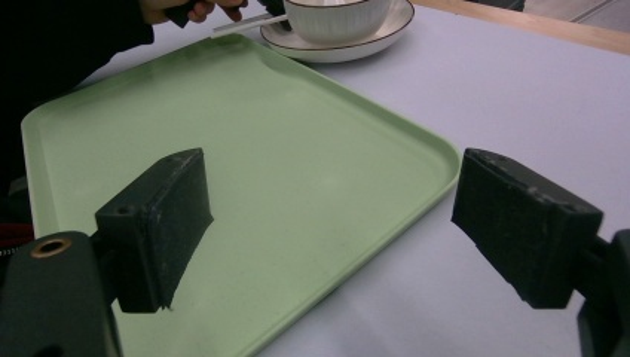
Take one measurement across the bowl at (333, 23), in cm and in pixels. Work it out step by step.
Actual span ≈ 9.7 cm
Edge pixels: (290, 23), (382, 23)
Span in the image = 382 - 290 = 92 px
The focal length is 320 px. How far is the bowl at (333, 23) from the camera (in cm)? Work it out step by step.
Depth = focal length × actual span / span in the image = 320 × 9.7 / 92 = 33.7 cm
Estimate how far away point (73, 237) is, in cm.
6.8
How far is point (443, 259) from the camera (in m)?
0.186
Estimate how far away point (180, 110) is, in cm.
33.3
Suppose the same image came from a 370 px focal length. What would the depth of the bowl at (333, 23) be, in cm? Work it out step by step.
Depth = focal length × actual span / span in the image = 370 × 9.7 / 92 = 39.0 cm
